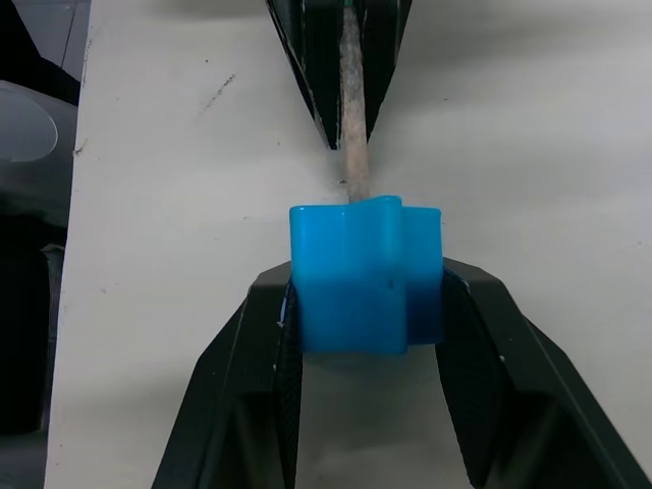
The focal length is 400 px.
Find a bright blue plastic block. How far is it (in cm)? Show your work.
Location: (368, 265)
Endpoints: (364, 200), (371, 351)
Size in the image = sqrt((371 - 364)^2 + (351 - 200)^2) = 151 px
Real size ≈ 2.8 cm
Distance from the camera = focal length * real size / size in the image = 400 * 2.8 / 151 = 7.4 cm
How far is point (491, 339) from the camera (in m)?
0.063
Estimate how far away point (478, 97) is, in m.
0.122
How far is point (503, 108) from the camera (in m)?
0.121
